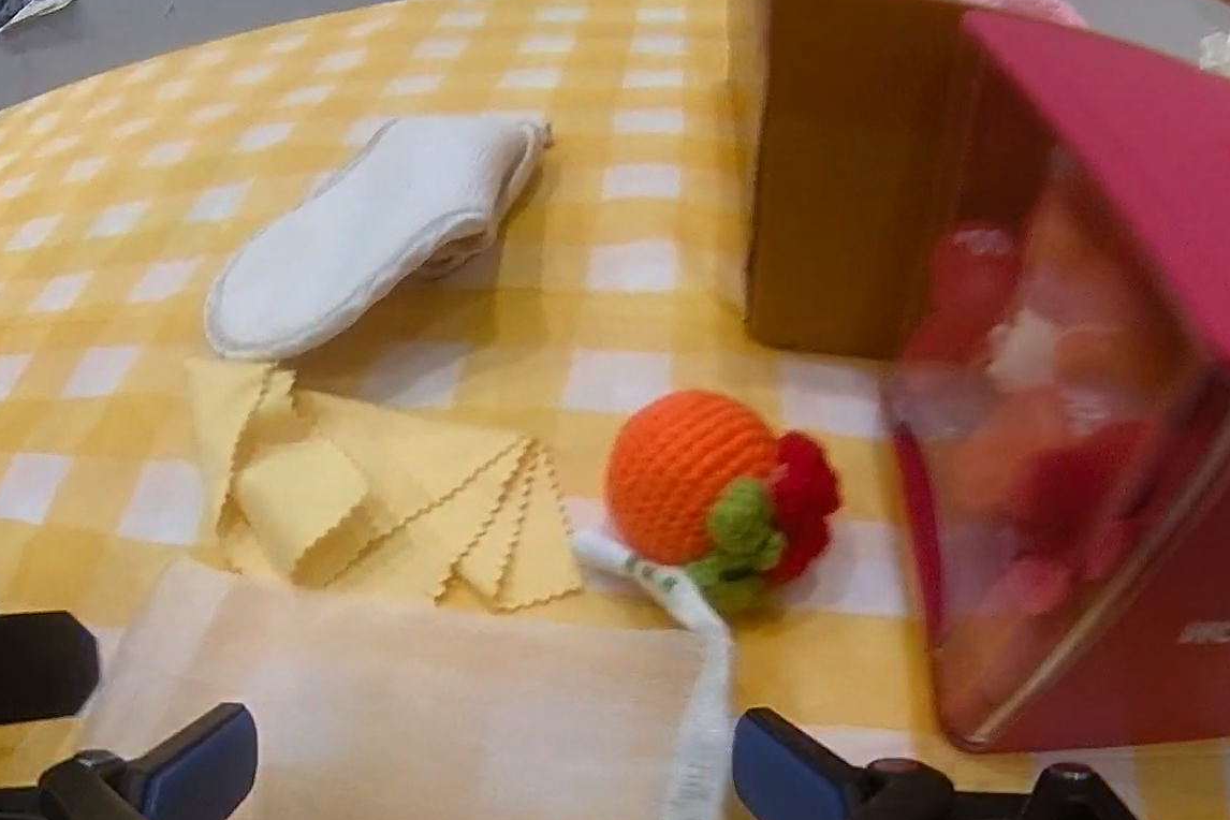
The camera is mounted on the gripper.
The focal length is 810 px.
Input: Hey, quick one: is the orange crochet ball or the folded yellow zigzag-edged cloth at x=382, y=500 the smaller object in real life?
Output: The orange crochet ball.
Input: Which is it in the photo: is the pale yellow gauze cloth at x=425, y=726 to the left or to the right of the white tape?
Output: Left.
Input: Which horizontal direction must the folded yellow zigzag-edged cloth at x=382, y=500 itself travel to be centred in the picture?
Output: Right.
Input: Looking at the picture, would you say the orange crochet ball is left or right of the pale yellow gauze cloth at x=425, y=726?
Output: Right.
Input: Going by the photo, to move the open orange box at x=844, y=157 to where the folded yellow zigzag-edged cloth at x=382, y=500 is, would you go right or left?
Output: Left.
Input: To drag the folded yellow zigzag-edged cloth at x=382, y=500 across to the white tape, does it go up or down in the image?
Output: Down.
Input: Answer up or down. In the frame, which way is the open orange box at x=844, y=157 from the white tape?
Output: Up.
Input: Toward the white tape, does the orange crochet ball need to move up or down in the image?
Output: Down.
